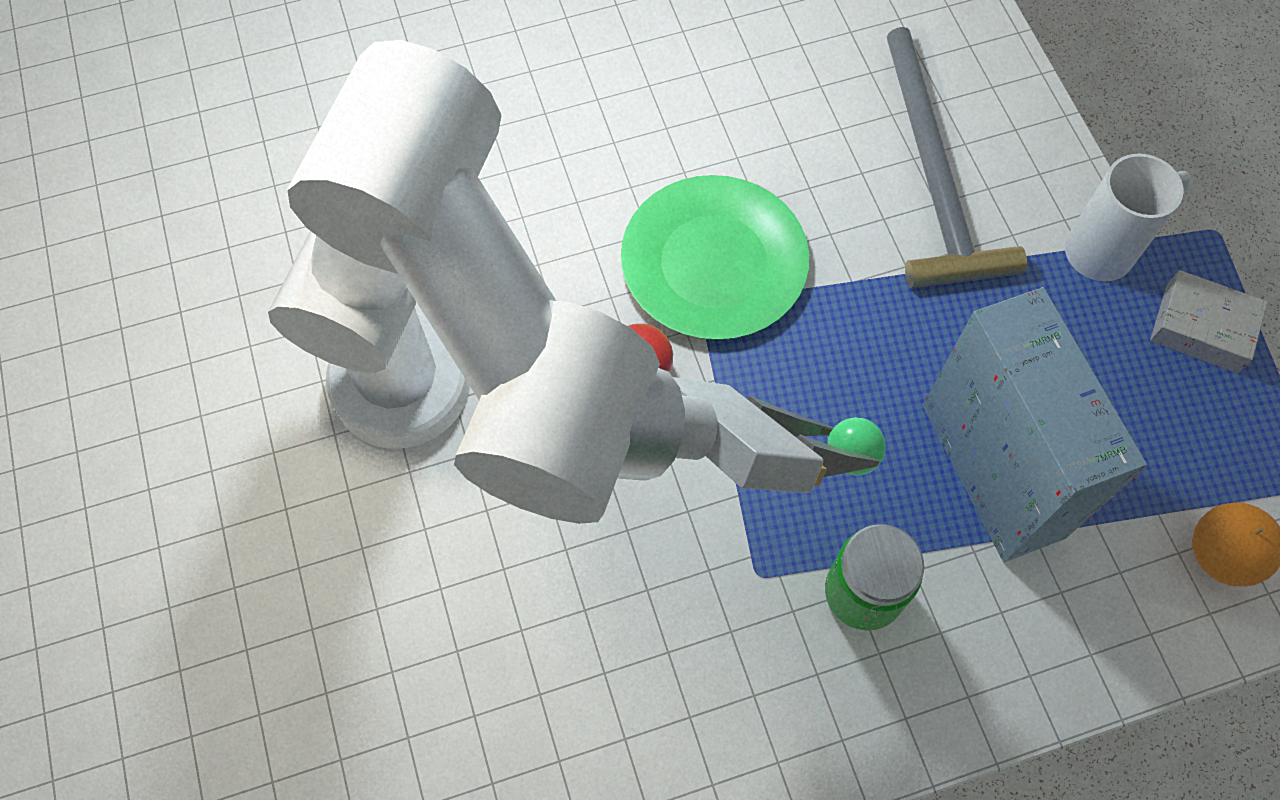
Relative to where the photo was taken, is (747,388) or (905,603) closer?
(905,603)

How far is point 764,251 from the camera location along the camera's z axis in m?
1.159

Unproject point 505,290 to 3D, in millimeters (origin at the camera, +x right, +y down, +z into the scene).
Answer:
(-79, -64, 700)

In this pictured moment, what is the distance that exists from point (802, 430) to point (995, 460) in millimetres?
200

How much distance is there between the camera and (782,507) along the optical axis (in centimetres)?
105.9

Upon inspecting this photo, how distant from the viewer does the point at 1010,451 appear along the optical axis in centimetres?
94.8

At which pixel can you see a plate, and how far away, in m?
(715, 257), 1.156 m

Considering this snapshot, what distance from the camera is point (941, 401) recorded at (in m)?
1.050

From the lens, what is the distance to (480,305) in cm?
69.8

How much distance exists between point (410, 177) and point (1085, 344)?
27.87 inches

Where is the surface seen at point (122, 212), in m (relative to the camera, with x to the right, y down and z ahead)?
(-0.512, -0.186, 1.183)

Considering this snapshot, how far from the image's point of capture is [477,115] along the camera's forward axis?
0.720 meters

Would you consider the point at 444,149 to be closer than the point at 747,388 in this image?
Yes

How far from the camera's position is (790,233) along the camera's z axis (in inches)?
45.49

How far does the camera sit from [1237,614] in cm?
102.2

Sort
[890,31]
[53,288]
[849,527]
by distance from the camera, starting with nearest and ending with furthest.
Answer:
[849,527], [53,288], [890,31]

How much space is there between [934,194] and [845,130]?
12.0cm

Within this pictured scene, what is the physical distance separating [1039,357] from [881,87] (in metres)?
0.445
